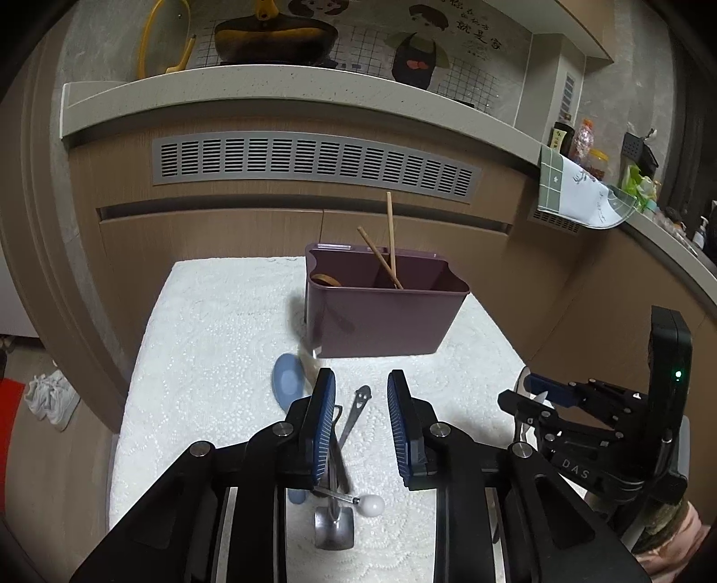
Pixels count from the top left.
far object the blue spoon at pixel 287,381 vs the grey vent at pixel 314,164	the grey vent
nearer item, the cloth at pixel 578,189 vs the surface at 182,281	the surface at 182,281
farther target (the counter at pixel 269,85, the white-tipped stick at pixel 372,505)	the counter
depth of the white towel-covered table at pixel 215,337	31.2 cm
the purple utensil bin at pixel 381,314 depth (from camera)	29.5 cm
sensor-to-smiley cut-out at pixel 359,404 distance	28.3 cm
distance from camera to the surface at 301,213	44.8 cm
